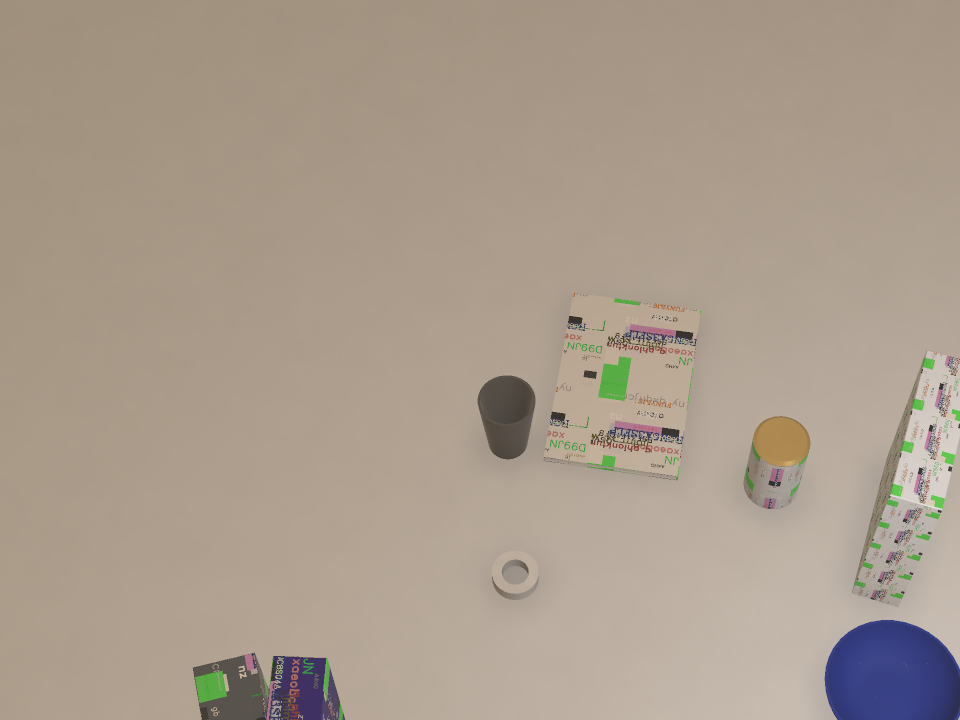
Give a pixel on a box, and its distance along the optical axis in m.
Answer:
(912, 482), 1.843 m

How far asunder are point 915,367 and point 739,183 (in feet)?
1.159

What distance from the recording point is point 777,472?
6.670 ft

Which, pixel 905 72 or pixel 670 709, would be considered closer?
pixel 670 709

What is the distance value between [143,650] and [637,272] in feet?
2.603

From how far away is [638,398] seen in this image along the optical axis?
2.192 meters

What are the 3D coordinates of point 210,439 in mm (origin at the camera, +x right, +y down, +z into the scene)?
(-337, 100, 2193)

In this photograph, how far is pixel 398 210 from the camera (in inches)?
93.00

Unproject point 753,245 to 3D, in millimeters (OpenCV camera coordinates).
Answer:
(362, -151, 2316)

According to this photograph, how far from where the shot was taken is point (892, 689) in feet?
6.555

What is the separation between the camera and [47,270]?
91.73 inches

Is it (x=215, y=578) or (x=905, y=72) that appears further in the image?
(x=905, y=72)

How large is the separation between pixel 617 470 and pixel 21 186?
915 mm

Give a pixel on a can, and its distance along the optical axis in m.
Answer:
[776, 462], 2.019 m

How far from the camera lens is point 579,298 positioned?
2270mm

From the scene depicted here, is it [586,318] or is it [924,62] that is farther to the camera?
[924,62]

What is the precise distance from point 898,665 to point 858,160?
72.4 centimetres

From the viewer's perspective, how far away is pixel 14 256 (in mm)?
2343

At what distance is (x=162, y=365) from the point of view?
7.382 feet
